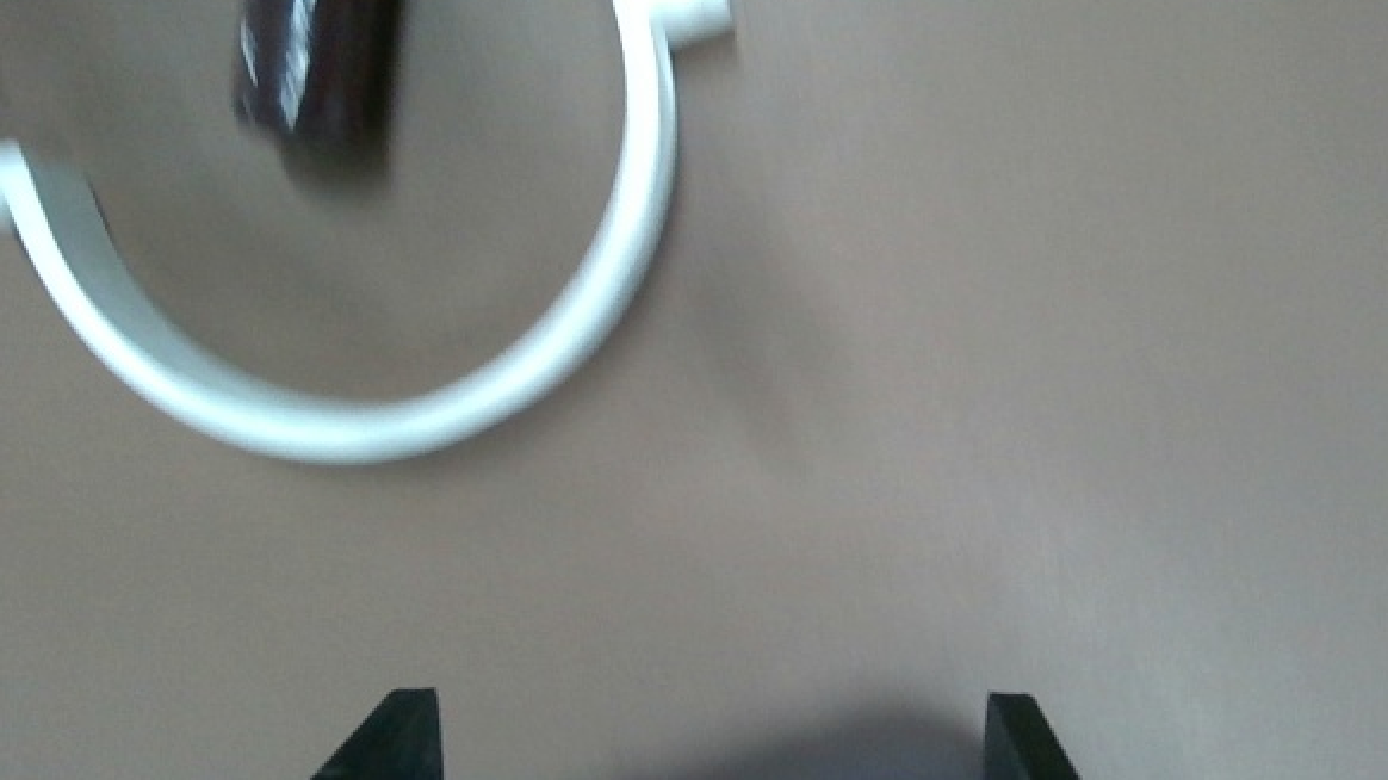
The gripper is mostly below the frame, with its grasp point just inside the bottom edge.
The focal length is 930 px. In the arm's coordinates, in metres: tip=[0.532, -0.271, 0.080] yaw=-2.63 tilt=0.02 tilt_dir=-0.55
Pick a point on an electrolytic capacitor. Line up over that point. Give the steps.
Electrolytic capacitor: at (318, 5)
Where the gripper would land: (735, 603)
Offset right in the image ≈ -0.091 m
Offset up in the image ≈ 0.150 m
Image right, in the arm's axes = (cos(yaw), sin(yaw)) = (cos(-2.63), sin(-2.63)) = (-0.872, -0.490)
Image up, in the arm's axes = (-sin(yaw), cos(yaw)) = (0.490, -0.872)
Move = offset right × image right + offset up × image up = -0.091 × (-0.872, -0.490) + 0.150 × (0.490, -0.872) = (0.153, -0.086) m
Target = tip + move = (0.532, -0.271) + (0.153, -0.086) = (0.685, -0.357) m
Length of the move = √(0.153² + (-0.086)²) = 0.176 m
Already lined up (within 0.02 m)? 0.176 ≥ 0.02, so no
